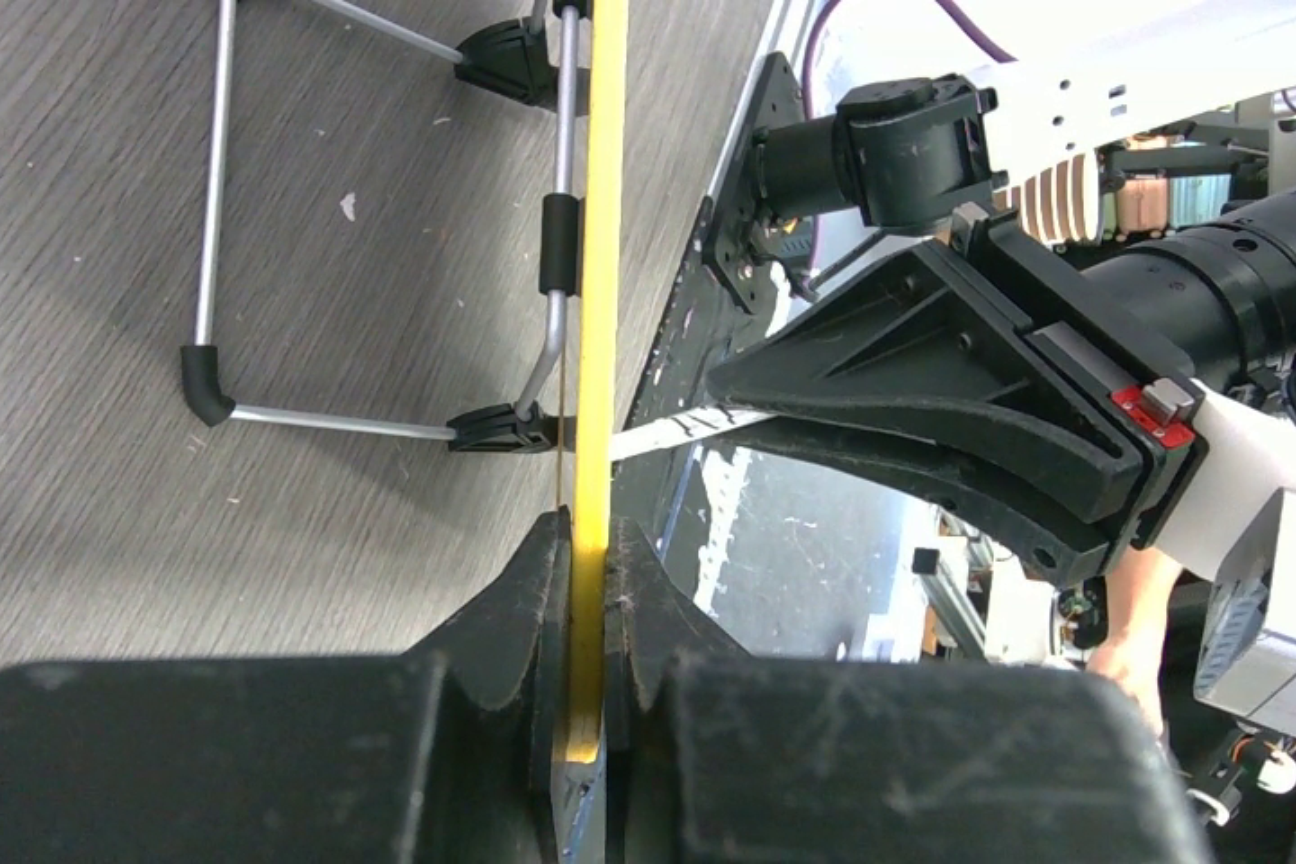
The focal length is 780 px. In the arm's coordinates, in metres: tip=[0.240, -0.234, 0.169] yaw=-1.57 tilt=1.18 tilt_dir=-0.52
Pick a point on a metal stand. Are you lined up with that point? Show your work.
Metal stand: at (501, 62)
Going straight down, the gripper lands at: (208, 510)
Offset right in the picture ≈ 0.104 m
Offset up in the picture ≈ 0.186 m
Picture right, in the arm's axes = (cos(yaw), sin(yaw)) = (cos(-1.57), sin(-1.57)) = (0.001, -1.000)
Picture up, in the arm's axes = (-sin(yaw), cos(yaw)) = (1.000, 0.001)
Move = offset right × picture right + offset up × picture up = 0.104 × (0.001, -1.000) + 0.186 × (1.000, 0.001) = (0.186, -0.104) m
Goal = tip + move = (0.240, -0.234) + (0.186, -0.104) = (0.426, -0.338) m
Distance to move = √(0.186² + (-0.104)²) = 0.213 m
Lined up (within 0.02 m)? 0.213 ≥ 0.02, so no
